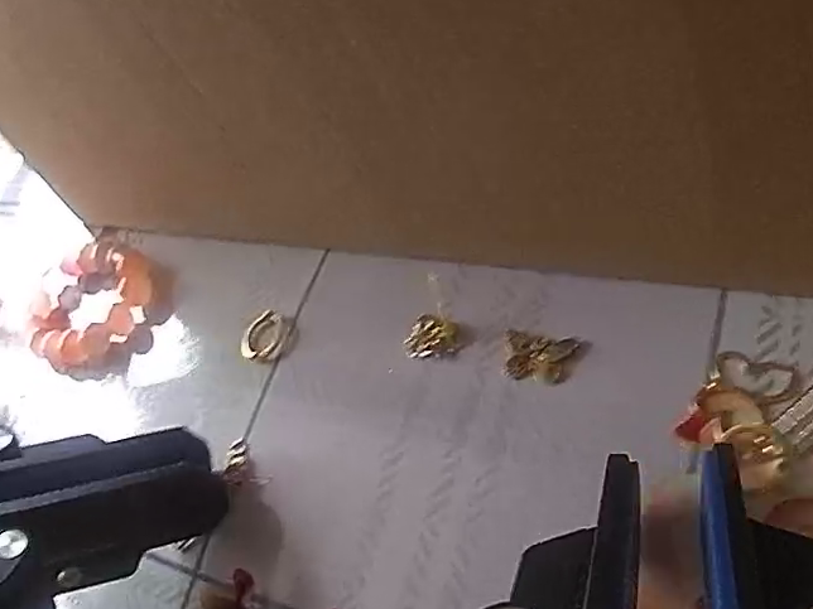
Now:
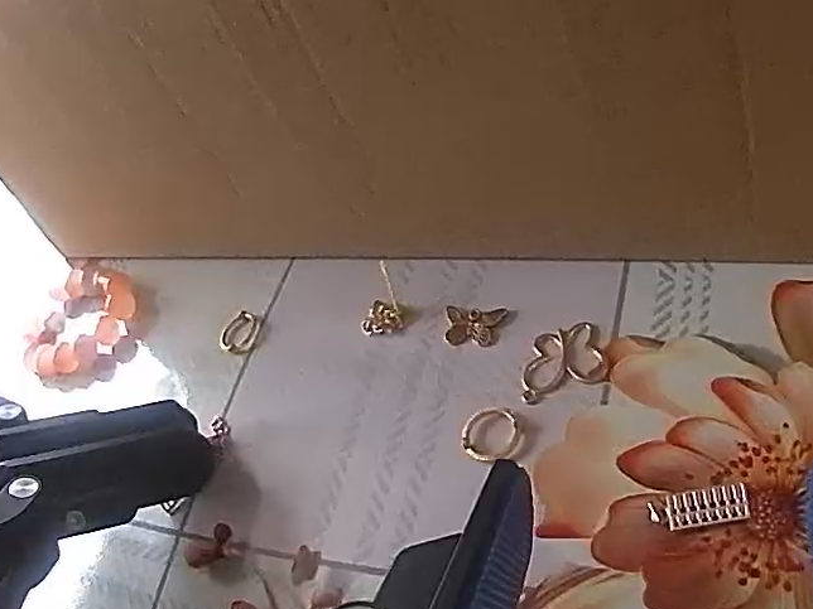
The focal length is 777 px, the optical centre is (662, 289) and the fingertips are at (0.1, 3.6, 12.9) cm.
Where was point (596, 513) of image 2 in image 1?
[678, 608]
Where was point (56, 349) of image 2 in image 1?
[65, 337]
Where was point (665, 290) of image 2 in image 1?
[769, 331]
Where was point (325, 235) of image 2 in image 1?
[364, 226]
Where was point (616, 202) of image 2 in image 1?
[718, 215]
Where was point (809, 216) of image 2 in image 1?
out of view
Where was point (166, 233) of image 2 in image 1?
[185, 209]
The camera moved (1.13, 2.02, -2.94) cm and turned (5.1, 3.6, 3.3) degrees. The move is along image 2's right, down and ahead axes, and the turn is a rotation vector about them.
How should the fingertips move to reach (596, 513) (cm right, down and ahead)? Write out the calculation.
Match in image 1: (678, 608)
Lens distortion: significant, but it mostly cancels in the depth
Corrected for the turn = (678, 608) rotated by (-5.1, -3.6, -3.3) degrees = (650, 692)
Shift in y = 692 - 513 = 179 px
Pixels from centre = 692 - 289 = 403 px
Depth = (focal length · move down - pixels from centre · move ahead) / shift = (777 · 2.02 - 403 · (-2.94)) / 179 = (1569.54 - (-1184.82)) / 179 = 2754.36 / 179 = 15.4 cm
Right of the camera ≈ -1.4 cm
Down from the camera ≈ 4.6 cm
Offset = (right, down, depth) - fingertips = (-1.4, 4.6, 15.4) - (0.1, 3.6, 12.9) = (-1.5, 1.0, 2.5) cm
Between the fingers? no
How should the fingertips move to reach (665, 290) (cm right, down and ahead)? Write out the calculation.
Match in image 1: (769, 331)
Lens distortion: small
Corrected for the turn = (769, 331) rotated by (-5.1, -3.6, -3.3) degrees = (725, 395)
Shift in y = 395 - 290 = 105 px
Pixels from centre = 395 - 289 = 106 px
Depth = (focal length · move down - pixels from centre · move ahead) / shift = (777 · 2.02 - 106 · (-2.94)) / 105 = (1569.54 - (-311.64)) / 105 = 1881.18 / 105 = 17.9 cm
Right of the camera = (x - centre x) · depth / focal length = (665 - 662) · 17.9 / 777 = 0.1 cm
Down from the camera = (y - centre y) · depth / focal length = (290 - 289) · 17.9 / 777 = 0.0 cm
Offset = (right, down, depth) - fingertips = (0.1, 0.0, 17.9) - (0.1, 3.6, 12.9) = (0.0, -3.6, 5.0) cm
Between the fingers? no
